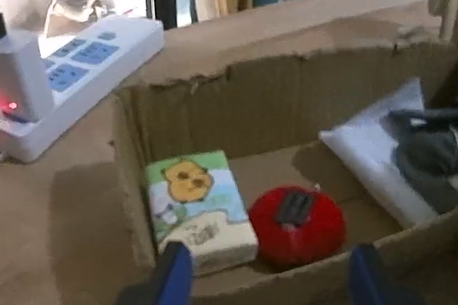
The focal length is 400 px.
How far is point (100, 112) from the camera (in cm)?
29.6
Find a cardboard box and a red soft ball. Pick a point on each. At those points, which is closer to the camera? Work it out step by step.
Cardboard box: pixel (263, 110), depth ≈ 24.3 cm
Red soft ball: pixel (285, 245), depth ≈ 18.8 cm
Comparison: 18.8 < 24.3
Answer: red soft ball
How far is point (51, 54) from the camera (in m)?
0.311
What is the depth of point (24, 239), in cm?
20.4
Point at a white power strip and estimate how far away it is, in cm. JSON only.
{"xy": [90, 66], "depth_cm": 29.8}
